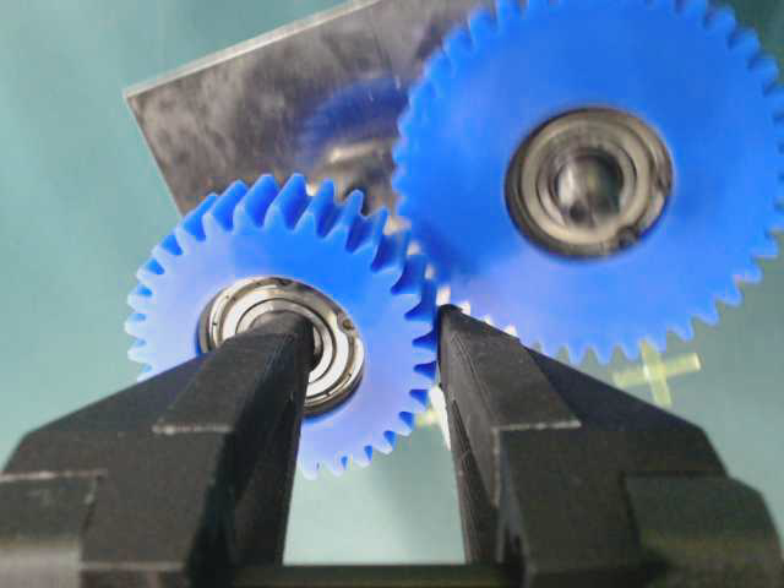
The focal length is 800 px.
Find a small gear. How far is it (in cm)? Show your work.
Pixel: (260, 250)
Opposite edges: (167, 236), (427, 388)
Size in pixels = sqrt((427 - 167)^2 + (388 - 236)^2) = 301 px
Real size ≈ 6.4 cm
Distance from the camera = focal length * real size / size in pixels = 800 * 6.4 / 301 = 17.0 cm
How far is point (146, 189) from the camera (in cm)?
25.8
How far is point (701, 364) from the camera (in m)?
0.258
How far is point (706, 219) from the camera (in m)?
0.174
